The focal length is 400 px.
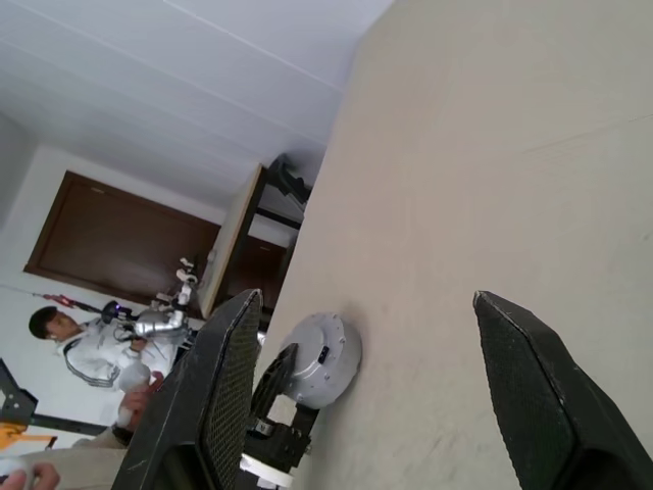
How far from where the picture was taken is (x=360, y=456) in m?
0.313

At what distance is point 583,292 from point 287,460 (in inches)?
10.41

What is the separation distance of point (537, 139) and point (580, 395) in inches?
9.17

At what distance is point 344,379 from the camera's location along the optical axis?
0.356 metres

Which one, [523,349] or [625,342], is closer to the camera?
[523,349]

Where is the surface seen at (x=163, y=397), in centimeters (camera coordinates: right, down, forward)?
(-2.7, 2.6, 6.8)

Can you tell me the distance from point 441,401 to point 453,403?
0.011m

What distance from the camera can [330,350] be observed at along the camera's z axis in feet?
1.176

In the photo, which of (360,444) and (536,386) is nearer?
(536,386)

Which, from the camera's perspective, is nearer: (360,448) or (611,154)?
(611,154)

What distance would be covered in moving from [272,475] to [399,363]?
0.139 metres

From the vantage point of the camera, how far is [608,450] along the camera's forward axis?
0.060 metres

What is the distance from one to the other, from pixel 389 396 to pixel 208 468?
0.264 metres

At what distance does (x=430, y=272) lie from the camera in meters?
0.315

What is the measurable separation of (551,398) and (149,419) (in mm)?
69

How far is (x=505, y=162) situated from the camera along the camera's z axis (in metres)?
0.279

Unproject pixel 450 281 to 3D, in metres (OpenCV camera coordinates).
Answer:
(0.093, 0.026, 0.289)

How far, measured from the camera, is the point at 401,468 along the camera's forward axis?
266 millimetres

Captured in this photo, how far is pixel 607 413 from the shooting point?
65 millimetres

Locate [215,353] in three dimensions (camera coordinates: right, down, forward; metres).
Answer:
(-0.020, 0.021, 0.076)

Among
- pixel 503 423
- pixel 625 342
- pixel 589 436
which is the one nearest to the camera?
pixel 589 436

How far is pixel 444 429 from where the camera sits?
242mm

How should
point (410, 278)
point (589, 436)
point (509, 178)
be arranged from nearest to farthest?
point (589, 436) < point (509, 178) < point (410, 278)
